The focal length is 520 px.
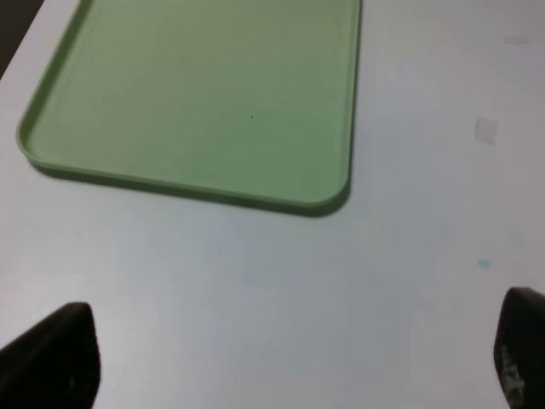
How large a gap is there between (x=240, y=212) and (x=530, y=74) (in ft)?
1.093

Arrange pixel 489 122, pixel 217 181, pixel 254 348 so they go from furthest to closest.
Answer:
pixel 489 122 > pixel 217 181 > pixel 254 348

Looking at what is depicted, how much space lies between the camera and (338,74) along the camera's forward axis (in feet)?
1.595

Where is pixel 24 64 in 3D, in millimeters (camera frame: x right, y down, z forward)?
(-215, -125, 475)

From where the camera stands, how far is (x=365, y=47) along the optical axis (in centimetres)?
51.7

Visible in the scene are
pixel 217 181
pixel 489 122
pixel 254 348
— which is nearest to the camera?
pixel 254 348

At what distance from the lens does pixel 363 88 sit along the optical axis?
0.488 meters

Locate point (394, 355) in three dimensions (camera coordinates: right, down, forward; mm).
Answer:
(91, 106, 359)

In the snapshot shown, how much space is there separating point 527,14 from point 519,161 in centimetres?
20.5

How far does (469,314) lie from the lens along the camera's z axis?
37.9cm

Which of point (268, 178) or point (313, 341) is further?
point (268, 178)

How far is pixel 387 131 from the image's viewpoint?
0.465 meters

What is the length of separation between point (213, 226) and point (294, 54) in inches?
7.79

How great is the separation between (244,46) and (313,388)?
316mm

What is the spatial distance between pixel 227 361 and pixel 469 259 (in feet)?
0.663

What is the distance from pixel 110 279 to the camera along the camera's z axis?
37.3cm

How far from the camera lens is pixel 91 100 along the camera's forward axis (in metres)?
0.453

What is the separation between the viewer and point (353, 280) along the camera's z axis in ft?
1.265

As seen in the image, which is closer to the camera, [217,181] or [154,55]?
[217,181]

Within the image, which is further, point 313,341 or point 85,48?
point 85,48

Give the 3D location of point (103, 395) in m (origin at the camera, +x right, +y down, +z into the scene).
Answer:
(-0.101, 0.122, 0.332)

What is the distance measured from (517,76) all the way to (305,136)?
237 millimetres

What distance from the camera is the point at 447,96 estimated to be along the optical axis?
0.493m
